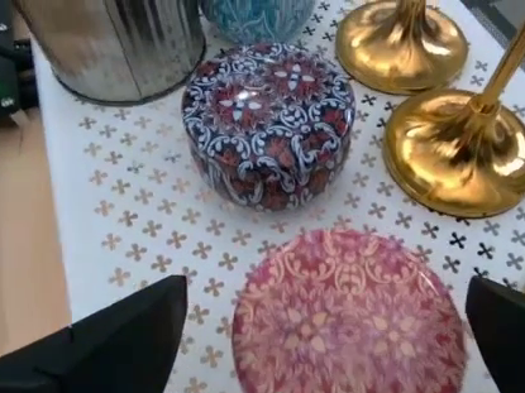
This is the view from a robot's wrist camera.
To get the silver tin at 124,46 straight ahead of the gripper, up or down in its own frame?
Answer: You'd move up.
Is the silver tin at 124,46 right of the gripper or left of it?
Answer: Left!
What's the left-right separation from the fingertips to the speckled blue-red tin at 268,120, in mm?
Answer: Just about 18 mm to the left.
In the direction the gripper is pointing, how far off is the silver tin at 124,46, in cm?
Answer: About 8.9 cm.
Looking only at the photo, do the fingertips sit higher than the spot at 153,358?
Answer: Yes.
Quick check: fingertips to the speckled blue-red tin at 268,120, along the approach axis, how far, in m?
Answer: Around 0.045 m to go.
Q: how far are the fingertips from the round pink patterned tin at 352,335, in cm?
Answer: I'd put it at 1.8 cm.
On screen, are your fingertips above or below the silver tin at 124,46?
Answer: The fingertips appear below the silver tin at 124,46 in the frame.
